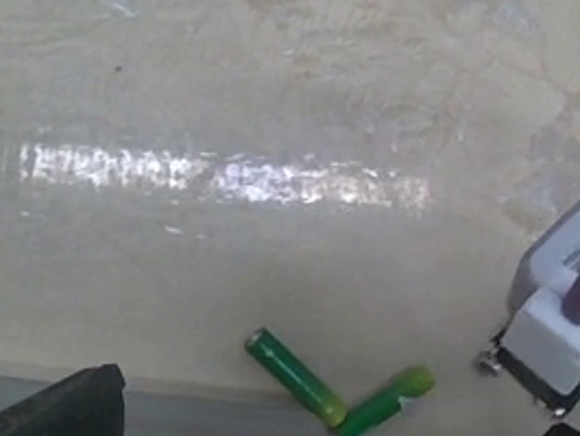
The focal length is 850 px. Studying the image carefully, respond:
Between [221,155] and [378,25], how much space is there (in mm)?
81

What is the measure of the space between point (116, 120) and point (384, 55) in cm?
10.3

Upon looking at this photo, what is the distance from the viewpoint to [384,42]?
0.325m

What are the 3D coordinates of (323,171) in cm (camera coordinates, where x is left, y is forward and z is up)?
(-1.3, 31.3, 1.7)

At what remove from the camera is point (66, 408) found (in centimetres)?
12.7

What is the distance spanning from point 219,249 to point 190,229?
0.039 feet

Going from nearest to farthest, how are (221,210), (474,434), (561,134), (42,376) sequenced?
1. (42,376)
2. (221,210)
3. (474,434)
4. (561,134)

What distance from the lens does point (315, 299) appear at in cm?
31.0

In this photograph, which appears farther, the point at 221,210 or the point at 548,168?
the point at 548,168

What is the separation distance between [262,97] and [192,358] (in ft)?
0.309

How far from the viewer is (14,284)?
27.5 cm

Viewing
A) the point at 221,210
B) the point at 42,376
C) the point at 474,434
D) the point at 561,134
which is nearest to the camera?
the point at 42,376

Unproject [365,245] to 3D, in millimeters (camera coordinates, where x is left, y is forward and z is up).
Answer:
(-28, 318, -10)

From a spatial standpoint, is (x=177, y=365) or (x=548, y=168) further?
(x=548, y=168)

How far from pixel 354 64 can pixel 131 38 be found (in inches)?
3.18

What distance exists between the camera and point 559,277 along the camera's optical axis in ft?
0.597

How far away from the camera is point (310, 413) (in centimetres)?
29.5

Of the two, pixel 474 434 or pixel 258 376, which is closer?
pixel 258 376

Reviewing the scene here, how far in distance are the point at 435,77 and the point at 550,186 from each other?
69 millimetres

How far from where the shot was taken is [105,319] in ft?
0.932

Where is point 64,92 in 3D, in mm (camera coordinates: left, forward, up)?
(71, 284, 40)

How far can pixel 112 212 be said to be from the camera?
28.7cm

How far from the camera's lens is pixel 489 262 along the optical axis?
1.103 ft
